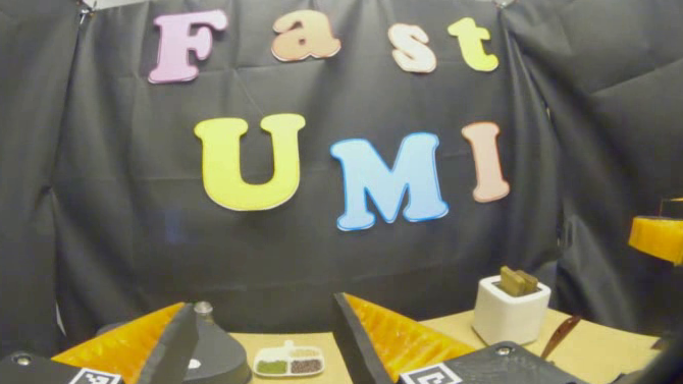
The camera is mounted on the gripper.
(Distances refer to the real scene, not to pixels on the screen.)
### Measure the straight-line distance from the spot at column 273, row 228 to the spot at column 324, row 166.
279 millimetres

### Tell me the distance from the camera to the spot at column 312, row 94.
1072 millimetres

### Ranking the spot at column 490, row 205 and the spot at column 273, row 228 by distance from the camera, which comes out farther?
The spot at column 490, row 205

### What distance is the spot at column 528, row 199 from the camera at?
1164 millimetres

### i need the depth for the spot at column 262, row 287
987 millimetres

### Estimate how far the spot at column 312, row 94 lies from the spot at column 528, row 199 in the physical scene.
971 millimetres

